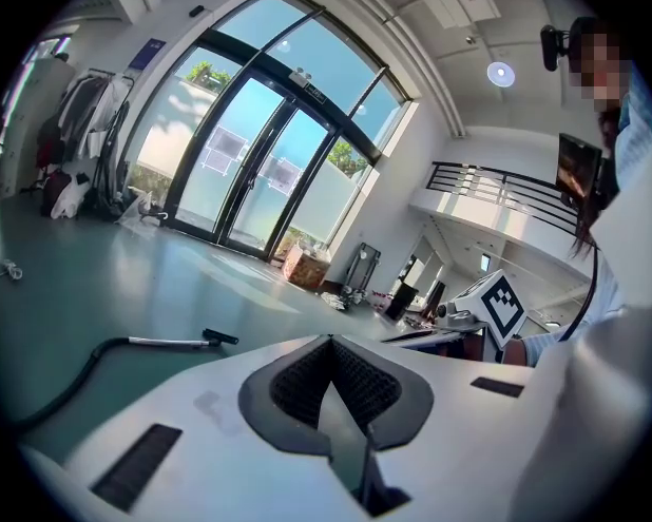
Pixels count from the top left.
Say which is nearer to the lens: point (x=336, y=151) or point (x=223, y=209).
(A) point (x=223, y=209) (B) point (x=336, y=151)
A
Measure how far point (x=433, y=249) and point (x=336, y=151) are from each other.
(A) 8.5 feet (B) 4.5 feet (C) 15.8 feet (D) 29.6 feet
C
How far back from the lens is point (x=433, y=249)?
(A) 8.6 feet (B) 4.4 feet (C) 2.3 feet (D) 16.7 feet
D
Depth reading at point (x=306, y=217)?
(A) 8.6 feet (B) 1.5 feet (C) 2.7 feet (D) 4.8 feet
A
